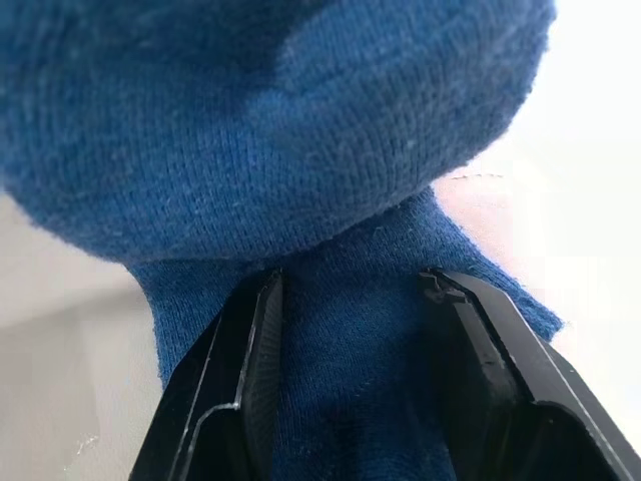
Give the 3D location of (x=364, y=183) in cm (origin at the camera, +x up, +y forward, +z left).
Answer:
(0.9, 6.7, -0.8)

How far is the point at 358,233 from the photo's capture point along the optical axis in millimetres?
94

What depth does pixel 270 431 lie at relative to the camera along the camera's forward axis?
7.1 cm

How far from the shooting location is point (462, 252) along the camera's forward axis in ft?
0.31

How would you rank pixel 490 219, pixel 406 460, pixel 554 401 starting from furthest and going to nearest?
pixel 490 219
pixel 406 460
pixel 554 401

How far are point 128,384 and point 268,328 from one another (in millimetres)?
55

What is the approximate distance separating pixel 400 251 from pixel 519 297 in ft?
0.10

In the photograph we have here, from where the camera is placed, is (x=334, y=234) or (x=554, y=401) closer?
(x=554, y=401)

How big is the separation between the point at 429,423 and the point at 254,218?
0.06 metres

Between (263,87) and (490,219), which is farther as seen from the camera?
(490,219)

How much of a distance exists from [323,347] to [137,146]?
0.191 ft

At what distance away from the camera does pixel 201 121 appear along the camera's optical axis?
0.06m

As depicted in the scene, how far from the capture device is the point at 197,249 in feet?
0.23

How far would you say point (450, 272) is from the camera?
0.08 m

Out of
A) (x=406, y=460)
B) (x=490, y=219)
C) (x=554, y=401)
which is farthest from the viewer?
(x=490, y=219)

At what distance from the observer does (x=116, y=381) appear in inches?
4.10

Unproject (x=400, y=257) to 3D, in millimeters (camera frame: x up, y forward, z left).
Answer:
(-4, 93, -20)

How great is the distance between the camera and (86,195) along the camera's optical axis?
5.8 centimetres

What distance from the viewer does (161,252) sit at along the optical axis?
0.219 feet

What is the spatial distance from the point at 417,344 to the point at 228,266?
0.154 feet

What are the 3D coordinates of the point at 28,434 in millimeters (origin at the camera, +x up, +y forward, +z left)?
(-49, 99, 72)

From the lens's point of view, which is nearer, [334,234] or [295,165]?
[295,165]

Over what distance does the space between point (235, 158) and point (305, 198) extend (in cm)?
1.3
